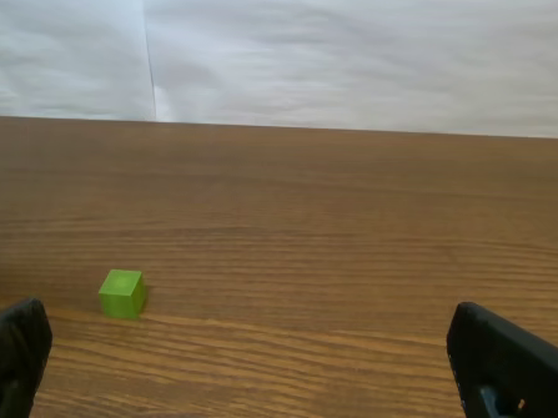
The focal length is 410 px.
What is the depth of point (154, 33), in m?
0.590
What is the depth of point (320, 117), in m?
0.629
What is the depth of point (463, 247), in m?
0.389
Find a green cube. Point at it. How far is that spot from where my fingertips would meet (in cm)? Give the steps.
Where the fingertips would meet: pixel (247, 323), depth ≈ 9.9 cm
Green cube: pixel (121, 292), depth ≈ 30.4 cm
Forward = object depth - fingertip depth = 30.4 - 9.9 = 20.5 cm
Right of the fingertips ≈ -9.3 cm
Down from the fingertips ≈ 4.0 cm
Total distance = sqrt(forward^2 + right^2 + down^2) = sqrt(20.5^2 + (-9.3)^2 + 4.0^2) = 22.9 cm
